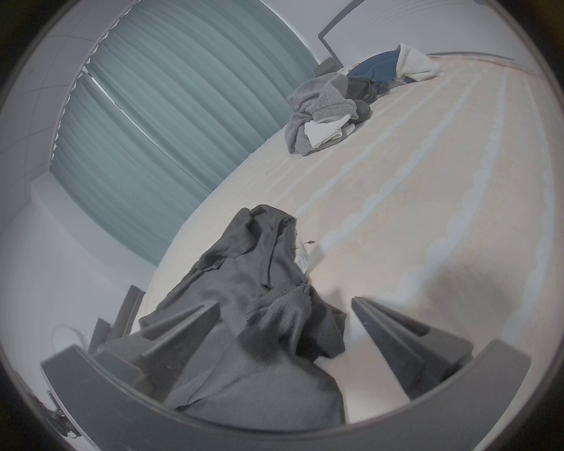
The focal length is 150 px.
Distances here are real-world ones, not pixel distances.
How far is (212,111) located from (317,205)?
154.5cm

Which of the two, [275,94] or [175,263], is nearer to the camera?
[175,263]

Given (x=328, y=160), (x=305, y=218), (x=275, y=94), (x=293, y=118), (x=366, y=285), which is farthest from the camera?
(x=275, y=94)

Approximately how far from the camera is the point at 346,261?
123mm

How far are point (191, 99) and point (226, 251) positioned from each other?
1603mm

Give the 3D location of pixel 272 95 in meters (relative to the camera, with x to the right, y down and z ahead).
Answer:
(-0.084, -1.225, 1.163)

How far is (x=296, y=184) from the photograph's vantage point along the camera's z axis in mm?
268

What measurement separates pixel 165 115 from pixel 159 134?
0.670 ft

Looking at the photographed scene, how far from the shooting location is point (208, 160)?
1.37 metres

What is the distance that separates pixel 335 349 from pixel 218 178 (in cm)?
167.7

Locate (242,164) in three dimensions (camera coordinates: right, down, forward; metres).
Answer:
(-0.273, -0.425, 1.003)

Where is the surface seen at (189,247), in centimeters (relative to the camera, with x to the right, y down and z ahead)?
(-35.8, 8.4, 53.0)

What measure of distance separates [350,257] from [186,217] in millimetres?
1961

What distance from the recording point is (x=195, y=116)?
3.649ft

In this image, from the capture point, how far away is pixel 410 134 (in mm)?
153

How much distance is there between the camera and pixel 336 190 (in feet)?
0.62

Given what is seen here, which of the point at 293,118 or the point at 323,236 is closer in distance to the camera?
the point at 323,236

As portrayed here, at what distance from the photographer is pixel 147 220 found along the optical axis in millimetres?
1563

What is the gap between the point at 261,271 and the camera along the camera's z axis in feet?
0.58

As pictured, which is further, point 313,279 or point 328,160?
point 328,160

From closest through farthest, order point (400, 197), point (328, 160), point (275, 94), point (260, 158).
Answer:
point (400, 197) < point (328, 160) < point (260, 158) < point (275, 94)

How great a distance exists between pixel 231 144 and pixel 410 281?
1.61 m

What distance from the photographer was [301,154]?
1.101ft
